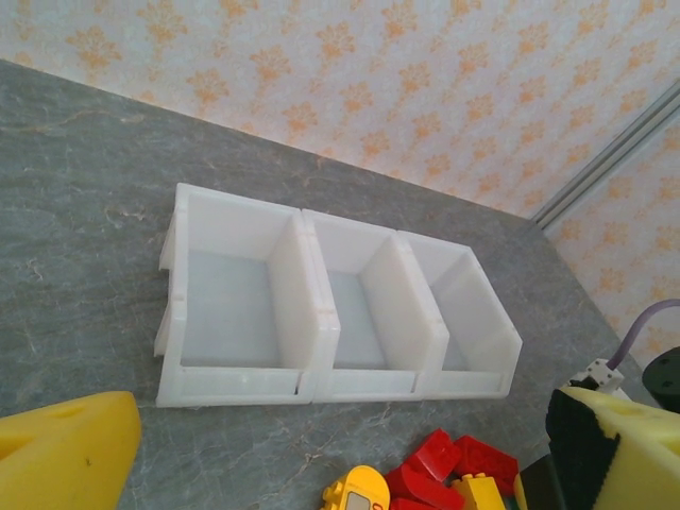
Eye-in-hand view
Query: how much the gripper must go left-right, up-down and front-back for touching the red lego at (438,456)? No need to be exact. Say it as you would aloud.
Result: Right: nine centimetres / down: twenty-six centimetres / forward: nineteen centimetres.
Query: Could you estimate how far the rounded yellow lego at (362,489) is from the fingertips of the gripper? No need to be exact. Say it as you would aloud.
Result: Twenty-six centimetres.
